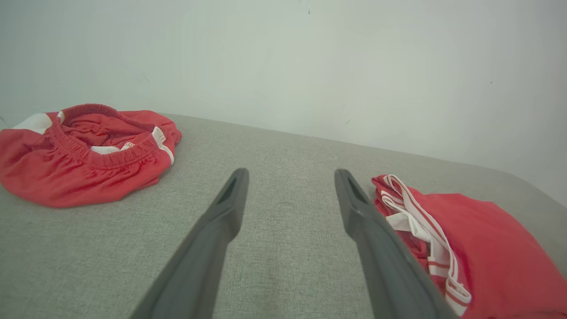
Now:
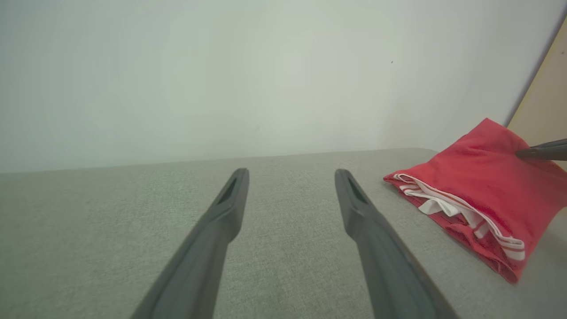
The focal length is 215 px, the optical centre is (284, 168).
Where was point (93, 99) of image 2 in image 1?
[242, 80]
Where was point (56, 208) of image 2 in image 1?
[237, 143]
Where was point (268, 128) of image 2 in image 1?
[359, 123]
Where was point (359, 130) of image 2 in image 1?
[444, 141]
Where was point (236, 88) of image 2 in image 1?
[342, 86]
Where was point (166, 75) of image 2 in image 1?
[294, 70]
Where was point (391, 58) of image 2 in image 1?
[496, 76]
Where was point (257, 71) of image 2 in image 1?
[362, 75]
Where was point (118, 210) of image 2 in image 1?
[271, 151]
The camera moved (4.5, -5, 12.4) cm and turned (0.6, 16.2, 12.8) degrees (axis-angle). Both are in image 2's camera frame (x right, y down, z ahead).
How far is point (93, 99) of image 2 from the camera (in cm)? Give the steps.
Match in image 1: (242, 80)
Lens distortion: too large to triangulate
Depth by eye ≈ 38.3 cm
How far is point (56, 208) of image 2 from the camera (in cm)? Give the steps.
Match in image 1: (237, 143)
Lens distortion: too large to triangulate
Depth by eye ≈ 20.3 cm
